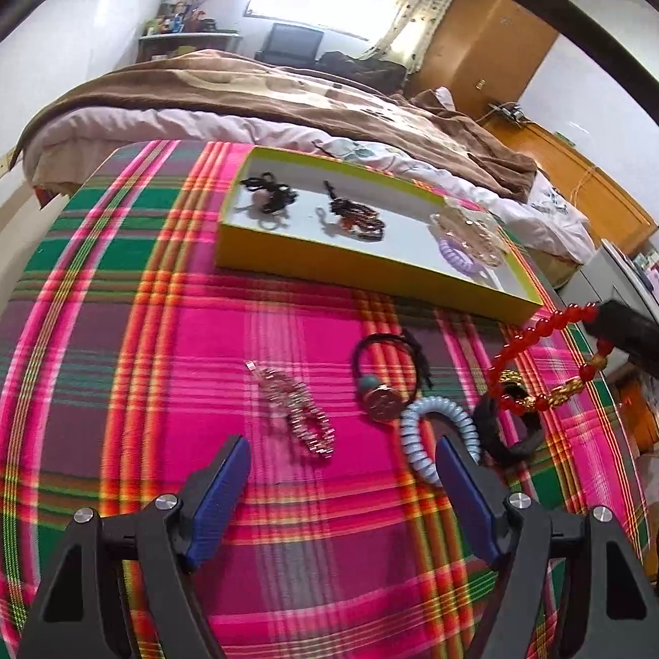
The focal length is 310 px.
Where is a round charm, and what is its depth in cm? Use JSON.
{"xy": [383, 401], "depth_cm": 15.8}
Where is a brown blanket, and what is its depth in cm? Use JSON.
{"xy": [434, 143], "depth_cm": 89.7}
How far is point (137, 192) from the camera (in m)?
0.200
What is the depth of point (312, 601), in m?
0.101
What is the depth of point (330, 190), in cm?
23.9
